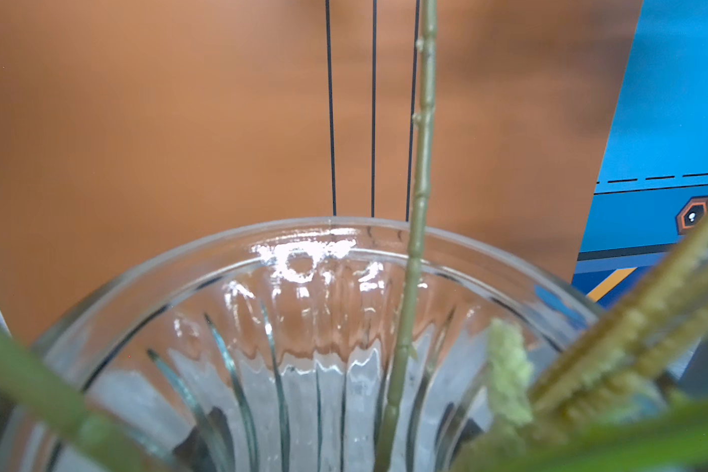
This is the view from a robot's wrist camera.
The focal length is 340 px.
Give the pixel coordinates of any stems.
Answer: [420, 151]
